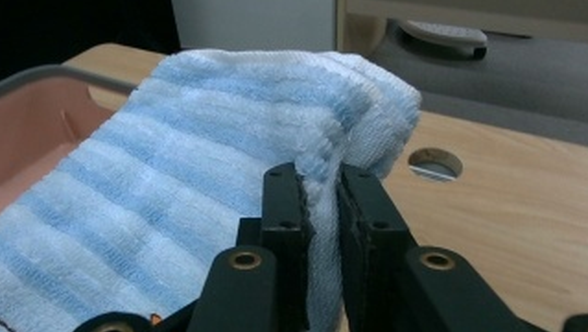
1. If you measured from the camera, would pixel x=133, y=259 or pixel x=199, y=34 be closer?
Pixel x=133, y=259.
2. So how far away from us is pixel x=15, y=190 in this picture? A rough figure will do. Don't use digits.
Thirty-seven centimetres.
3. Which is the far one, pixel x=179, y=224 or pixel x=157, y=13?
Pixel x=157, y=13.
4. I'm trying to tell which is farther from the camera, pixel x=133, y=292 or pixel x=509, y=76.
Pixel x=509, y=76.
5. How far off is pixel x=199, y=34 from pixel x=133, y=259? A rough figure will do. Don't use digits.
One hundred sixty-five centimetres.
